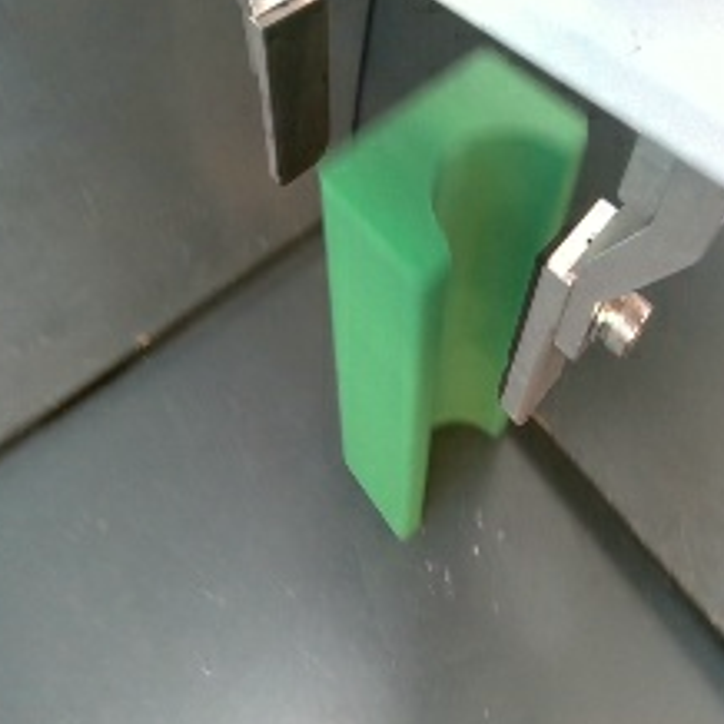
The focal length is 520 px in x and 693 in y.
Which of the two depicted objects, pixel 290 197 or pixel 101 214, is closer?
pixel 101 214

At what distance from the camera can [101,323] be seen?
0.687 ft

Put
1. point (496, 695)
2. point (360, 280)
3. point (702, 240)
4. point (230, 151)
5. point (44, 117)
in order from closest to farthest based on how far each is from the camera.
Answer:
1. point (702, 240)
2. point (360, 280)
3. point (496, 695)
4. point (44, 117)
5. point (230, 151)

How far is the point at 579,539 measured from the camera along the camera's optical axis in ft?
0.599

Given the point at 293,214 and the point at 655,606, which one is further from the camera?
the point at 293,214

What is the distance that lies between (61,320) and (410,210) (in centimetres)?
15.7

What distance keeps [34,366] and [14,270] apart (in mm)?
28

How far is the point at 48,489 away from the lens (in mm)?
197

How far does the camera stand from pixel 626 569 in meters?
0.177

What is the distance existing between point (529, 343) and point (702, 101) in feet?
0.230

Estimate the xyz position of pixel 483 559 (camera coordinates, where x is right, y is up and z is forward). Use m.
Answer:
(0.042, -0.052, 0.181)

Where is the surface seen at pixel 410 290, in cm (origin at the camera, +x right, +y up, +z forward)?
(1.0, 1.1, 10.8)

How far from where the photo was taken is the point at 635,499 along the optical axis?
0.562 ft

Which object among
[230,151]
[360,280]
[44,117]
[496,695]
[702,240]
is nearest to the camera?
[702,240]

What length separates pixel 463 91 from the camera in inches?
5.22

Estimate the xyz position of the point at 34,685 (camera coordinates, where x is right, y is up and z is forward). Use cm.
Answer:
(-10.5, -7.8, 16.6)

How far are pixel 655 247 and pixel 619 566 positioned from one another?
0.368ft

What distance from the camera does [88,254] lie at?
20.6 centimetres

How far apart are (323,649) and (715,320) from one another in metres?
0.147

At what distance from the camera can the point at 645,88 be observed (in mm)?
67

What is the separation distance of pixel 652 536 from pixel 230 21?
222mm

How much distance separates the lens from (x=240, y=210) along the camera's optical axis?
230mm
